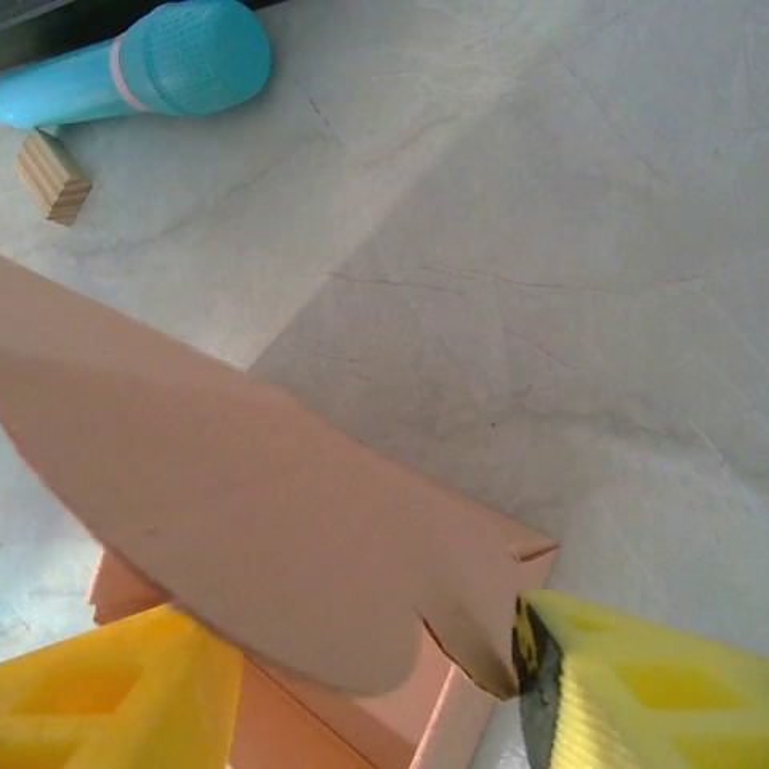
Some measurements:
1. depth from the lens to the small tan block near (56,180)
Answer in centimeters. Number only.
34.7
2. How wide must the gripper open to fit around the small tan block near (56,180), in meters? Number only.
0.030
